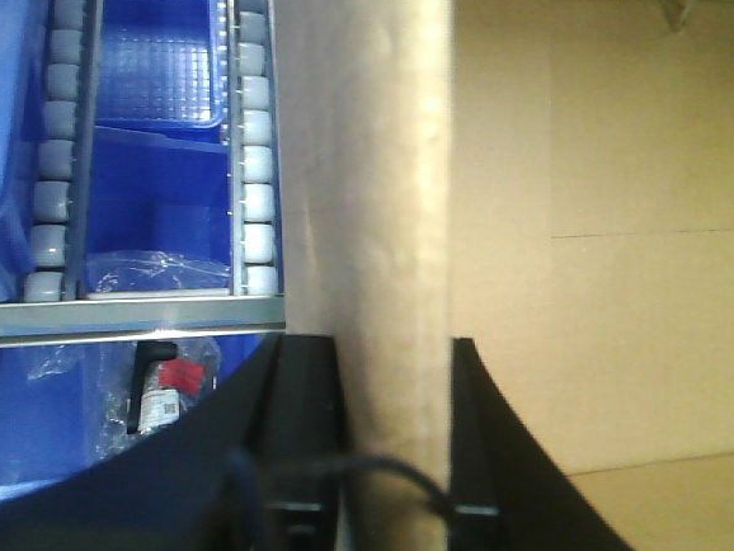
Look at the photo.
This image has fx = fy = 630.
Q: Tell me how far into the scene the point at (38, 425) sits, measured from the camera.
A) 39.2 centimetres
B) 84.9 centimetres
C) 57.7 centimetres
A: B)
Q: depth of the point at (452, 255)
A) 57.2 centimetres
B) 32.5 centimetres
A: B)
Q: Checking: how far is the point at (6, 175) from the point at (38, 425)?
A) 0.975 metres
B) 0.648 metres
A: B)
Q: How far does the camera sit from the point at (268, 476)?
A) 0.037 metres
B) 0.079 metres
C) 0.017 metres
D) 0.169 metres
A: B)
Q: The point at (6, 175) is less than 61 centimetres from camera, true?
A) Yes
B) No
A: A)
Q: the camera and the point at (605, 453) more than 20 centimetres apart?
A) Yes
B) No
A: A)
